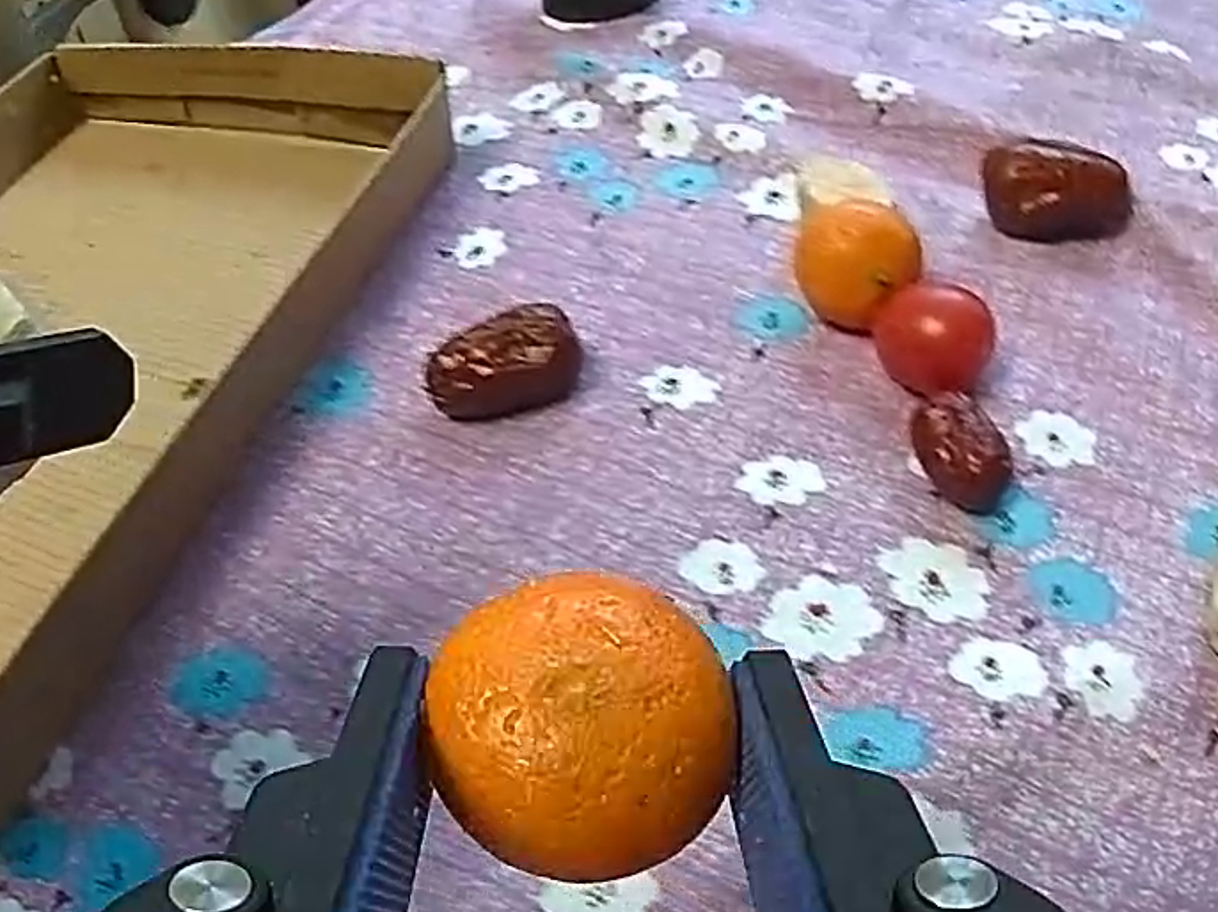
If the orange at pixel 577,710 were moved to exactly where the red tomato at pixel 933,334 is, would it look smaller in the photo? Yes.
If the red tomato at pixel 933,334's image x-coordinate (increasing rightward) were mistakenly reported using the orange at pixel 577,710's, would the value be too large or too small? Too small.
If a cord tied at the lens exactly reached the orange at pixel 577,710, would it be too short for the red tomato at pixel 933,334? Yes.
Is pulling the red tomato at pixel 933,334 to the left in the photo a way to move it away from the orange at pixel 577,710? No.
